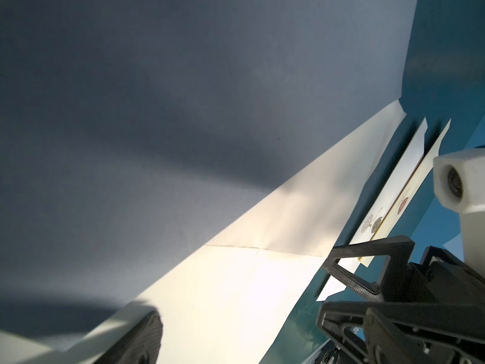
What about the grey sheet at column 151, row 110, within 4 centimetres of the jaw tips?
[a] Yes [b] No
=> b
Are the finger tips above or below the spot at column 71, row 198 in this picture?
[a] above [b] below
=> b
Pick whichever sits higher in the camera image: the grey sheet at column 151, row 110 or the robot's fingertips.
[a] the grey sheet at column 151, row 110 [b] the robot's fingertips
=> a
